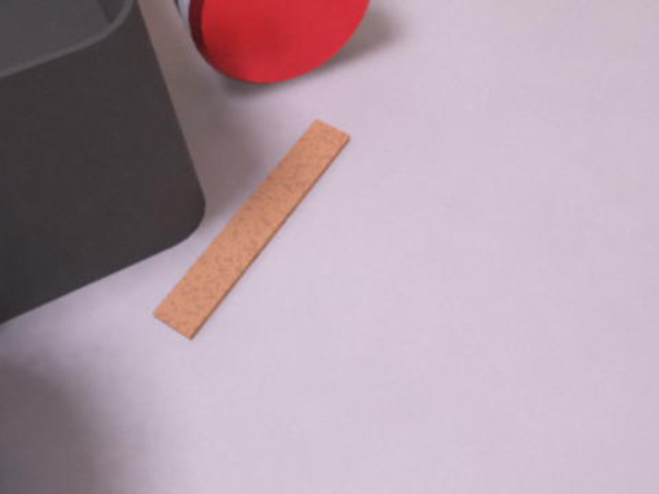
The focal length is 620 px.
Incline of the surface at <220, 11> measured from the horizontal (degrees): 90
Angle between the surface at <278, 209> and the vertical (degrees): 90
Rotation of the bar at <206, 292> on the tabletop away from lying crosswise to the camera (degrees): 57
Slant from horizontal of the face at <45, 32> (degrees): 0
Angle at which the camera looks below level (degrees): 60
